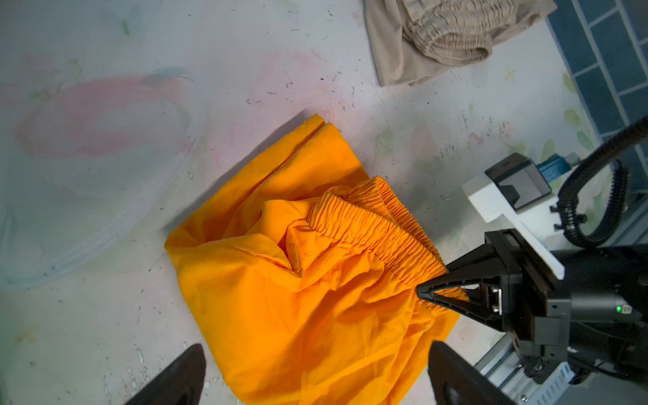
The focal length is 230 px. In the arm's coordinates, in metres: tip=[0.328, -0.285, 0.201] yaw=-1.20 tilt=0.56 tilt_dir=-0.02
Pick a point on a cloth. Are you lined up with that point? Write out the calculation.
Cloth: at (316, 280)
Going straight down, the gripper lands at: (282, 279)
Offset right in the image ≈ 0.038 m
Offset up in the image ≈ -0.006 m
Image right, in the arm's axes = (cos(yaw), sin(yaw)) = (cos(-1.20), sin(-1.20)) = (0.362, -0.932)
Image up, in the arm's axes = (-sin(yaw), cos(yaw)) = (0.932, 0.362)
Move = offset right × image right + offset up × image up = 0.038 × (0.362, -0.932) + (-0.006) × (0.932, 0.362) = (0.008, -0.038) m
Target = tip + move = (0.328, -0.285) + (0.008, -0.038) = (0.336, -0.323) m
Length of the move = √(0.008² + (-0.038)²) = 0.039 m
Lined up (within 0.02 m)? 0.039 ≥ 0.02, so no
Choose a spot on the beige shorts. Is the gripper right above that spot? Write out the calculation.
Beige shorts: at (438, 38)
Going straight down, the gripper lands at: (282, 279)
Offset right in the image ≈ 0.204 m
Offset up in the image ≈ 0.281 m
Image right, in the arm's axes = (cos(yaw), sin(yaw)) = (cos(-1.20), sin(-1.20)) = (0.362, -0.932)
Image up, in the arm's axes = (-sin(yaw), cos(yaw)) = (0.932, 0.362)
Move = offset right × image right + offset up × image up = 0.204 × (0.362, -0.932) + 0.281 × (0.932, 0.362) = (0.336, -0.088) m
Target = tip + move = (0.328, -0.285) + (0.336, -0.088) = (0.664, -0.373) m
Length of the move = √(0.336² + (-0.088)²) = 0.347 m
Lined up (within 0.02 m)? 0.347 ≥ 0.02, so no
